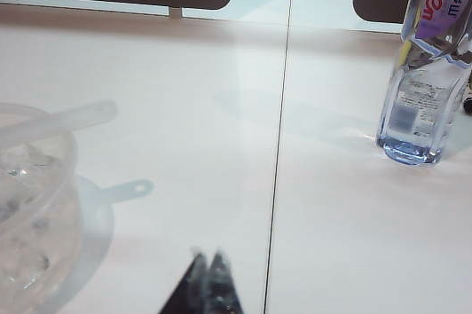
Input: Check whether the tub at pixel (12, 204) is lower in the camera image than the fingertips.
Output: No.
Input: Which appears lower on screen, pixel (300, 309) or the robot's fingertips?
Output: In the 2D image, pixel (300, 309) appears lower than the robot's fingertips.
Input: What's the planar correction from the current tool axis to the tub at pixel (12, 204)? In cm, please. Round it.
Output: Shift 16 centimetres left and 12 centimetres down.
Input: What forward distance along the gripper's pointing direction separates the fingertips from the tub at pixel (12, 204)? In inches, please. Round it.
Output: 5 inches.
